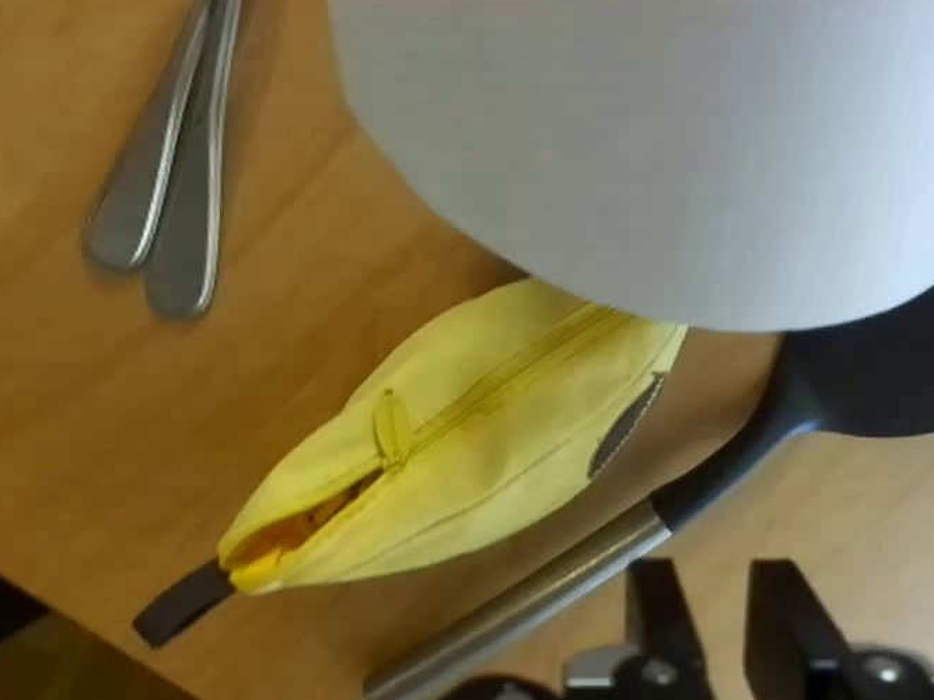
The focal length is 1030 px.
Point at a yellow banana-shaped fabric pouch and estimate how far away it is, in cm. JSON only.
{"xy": [459, 441], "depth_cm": 37.6}
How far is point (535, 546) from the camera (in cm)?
45.3
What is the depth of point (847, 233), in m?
0.18
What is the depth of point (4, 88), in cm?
35.7
